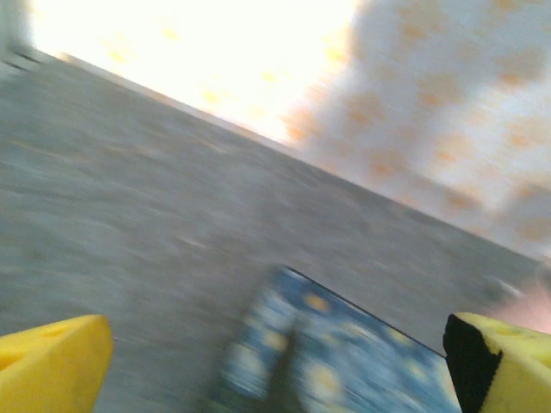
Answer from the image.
The tin located at x=362, y=345 is at a depth of 23.8 cm.
Pixel x=535, y=224 is at a depth of 55.3 cm.
Pixel x=346, y=260 is at a depth of 40.2 cm.
Pixel x=27, y=335 is at a depth of 8.0 cm.
Pixel x=69, y=21 is at a depth of 46.8 cm.
Pixel x=239, y=65 is at a depth of 46.6 cm.
Pixel x=205, y=205 lies at roughly 38.3 cm from the camera.
The actual distance between pixel x=205, y=205 and pixel x=239, y=65 is close to 21.3 cm.
